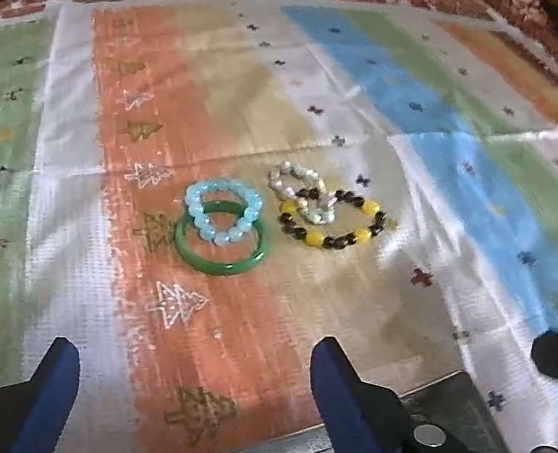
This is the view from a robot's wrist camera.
From where the picture was taken, pixel (374, 422) is about 8.5 centimetres away.
Of pixel (116, 449) and pixel (56, 40), the one nearer the lens is pixel (116, 449).
The segment joining pixel (374, 422) and pixel (406, 367) has a length of 21.9 centimetres.
